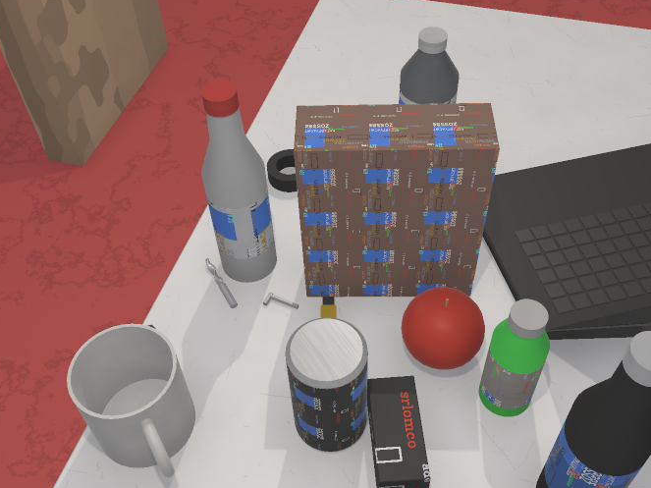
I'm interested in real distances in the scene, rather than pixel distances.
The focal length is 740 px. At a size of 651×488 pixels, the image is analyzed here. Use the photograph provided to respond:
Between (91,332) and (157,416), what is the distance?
1125 millimetres

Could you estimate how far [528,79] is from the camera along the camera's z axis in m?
0.990

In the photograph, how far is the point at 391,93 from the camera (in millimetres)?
980

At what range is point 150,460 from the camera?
649mm

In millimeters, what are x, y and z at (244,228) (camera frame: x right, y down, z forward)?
(-78, -15, 719)

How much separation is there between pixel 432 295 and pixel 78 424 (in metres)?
1.080

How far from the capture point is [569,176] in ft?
2.800

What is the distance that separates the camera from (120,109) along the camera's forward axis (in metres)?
2.135

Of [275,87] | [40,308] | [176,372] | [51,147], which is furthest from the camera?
[51,147]

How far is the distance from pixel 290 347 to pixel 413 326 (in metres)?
0.138

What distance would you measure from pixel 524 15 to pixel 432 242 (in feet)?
1.796

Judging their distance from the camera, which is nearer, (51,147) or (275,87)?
(275,87)

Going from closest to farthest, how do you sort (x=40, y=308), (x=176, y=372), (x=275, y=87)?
(x=176, y=372), (x=275, y=87), (x=40, y=308)

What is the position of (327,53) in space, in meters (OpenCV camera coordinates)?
(0.003, -0.269, 1.042)

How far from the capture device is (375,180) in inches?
25.05

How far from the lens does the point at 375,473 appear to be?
0.635 metres

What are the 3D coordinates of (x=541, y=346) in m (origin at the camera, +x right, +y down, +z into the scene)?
(0.176, 0.083, 0.602)

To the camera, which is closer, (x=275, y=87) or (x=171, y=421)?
(x=171, y=421)

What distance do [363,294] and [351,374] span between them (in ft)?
0.653

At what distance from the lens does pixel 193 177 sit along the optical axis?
1970 mm

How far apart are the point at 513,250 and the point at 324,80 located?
14.78 inches

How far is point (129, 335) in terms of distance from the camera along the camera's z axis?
0.650m

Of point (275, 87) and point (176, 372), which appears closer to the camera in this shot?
point (176, 372)
